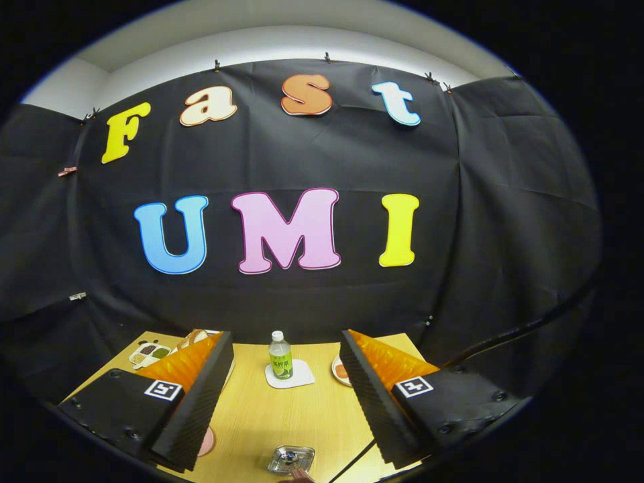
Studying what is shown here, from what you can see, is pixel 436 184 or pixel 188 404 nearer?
pixel 188 404

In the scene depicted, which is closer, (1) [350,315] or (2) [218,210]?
(2) [218,210]

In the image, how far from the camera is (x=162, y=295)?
69.8 cm

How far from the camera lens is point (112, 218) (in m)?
0.613

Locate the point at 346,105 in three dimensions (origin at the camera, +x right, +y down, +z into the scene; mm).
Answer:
(117, -590, 683)

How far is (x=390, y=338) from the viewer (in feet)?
2.406

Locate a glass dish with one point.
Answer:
[290, 459]

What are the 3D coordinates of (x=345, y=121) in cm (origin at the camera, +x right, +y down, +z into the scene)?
(10.3, -50.2, 69.5)

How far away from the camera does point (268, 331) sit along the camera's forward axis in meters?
0.772

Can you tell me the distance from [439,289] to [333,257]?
51.2cm

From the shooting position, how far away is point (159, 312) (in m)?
0.706

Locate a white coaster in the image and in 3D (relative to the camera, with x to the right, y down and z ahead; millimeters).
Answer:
(302, 375), at (-40, 452, 535)

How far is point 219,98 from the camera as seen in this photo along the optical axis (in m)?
0.613

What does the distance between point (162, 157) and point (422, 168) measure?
99.9cm

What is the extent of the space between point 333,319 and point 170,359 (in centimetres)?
77.3

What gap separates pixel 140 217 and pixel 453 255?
1290 mm

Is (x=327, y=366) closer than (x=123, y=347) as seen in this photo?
Yes

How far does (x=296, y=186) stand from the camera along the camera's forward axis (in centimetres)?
70.6

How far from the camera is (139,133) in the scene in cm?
57.5
